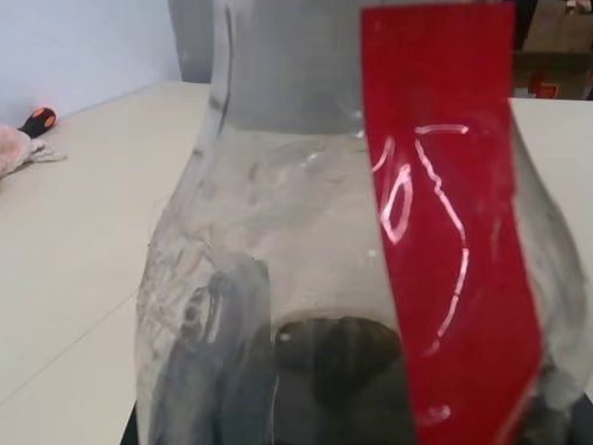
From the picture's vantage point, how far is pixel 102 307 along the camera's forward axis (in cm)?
29.0

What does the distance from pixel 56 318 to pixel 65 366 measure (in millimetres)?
46

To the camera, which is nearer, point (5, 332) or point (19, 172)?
point (5, 332)

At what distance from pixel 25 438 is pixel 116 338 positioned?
0.067 m

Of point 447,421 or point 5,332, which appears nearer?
point 447,421

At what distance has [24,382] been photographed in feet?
0.785

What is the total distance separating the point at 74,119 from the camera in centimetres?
66.8

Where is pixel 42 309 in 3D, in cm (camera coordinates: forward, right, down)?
(29.3, -16.0, 5.5)

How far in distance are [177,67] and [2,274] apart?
0.617m

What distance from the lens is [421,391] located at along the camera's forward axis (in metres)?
0.080

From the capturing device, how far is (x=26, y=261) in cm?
34.3

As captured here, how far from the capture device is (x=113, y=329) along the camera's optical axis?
271mm

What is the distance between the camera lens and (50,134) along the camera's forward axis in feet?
1.988

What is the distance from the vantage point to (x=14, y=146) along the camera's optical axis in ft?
1.646

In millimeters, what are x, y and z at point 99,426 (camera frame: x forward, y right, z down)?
(212, -91, 94)
